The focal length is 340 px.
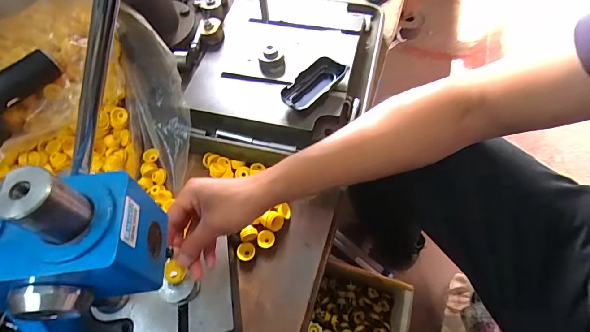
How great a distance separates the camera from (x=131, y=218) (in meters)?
0.222

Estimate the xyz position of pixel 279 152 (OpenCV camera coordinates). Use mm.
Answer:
(-22, -21, 498)

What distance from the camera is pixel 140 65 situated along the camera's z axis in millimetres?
557

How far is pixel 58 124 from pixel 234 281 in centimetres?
33.4

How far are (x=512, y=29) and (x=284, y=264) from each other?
4.055 ft

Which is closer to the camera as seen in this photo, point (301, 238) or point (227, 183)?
point (227, 183)

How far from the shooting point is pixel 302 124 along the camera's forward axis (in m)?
0.489

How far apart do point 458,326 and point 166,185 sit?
0.605 m

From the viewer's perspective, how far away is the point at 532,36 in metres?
1.155

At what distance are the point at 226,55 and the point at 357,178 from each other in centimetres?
33.2

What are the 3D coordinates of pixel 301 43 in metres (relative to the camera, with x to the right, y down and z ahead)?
(0.010, -0.216, 0.591)

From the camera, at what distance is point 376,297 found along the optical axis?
0.702 meters

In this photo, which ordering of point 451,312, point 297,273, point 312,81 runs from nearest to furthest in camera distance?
point 297,273 < point 312,81 < point 451,312

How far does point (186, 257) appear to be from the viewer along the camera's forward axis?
36.2 centimetres

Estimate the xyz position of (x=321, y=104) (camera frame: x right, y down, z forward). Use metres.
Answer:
(0.039, -0.092, 0.502)

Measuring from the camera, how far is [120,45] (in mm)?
553

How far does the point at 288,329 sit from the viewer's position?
0.430 meters

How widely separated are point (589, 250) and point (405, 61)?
0.874 metres

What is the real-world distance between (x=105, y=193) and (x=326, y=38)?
1.583ft

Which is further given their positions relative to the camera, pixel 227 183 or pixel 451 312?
pixel 451 312

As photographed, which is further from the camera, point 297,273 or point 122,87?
point 122,87

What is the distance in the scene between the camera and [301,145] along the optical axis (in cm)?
50.5

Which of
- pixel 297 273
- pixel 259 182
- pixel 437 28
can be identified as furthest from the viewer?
pixel 437 28
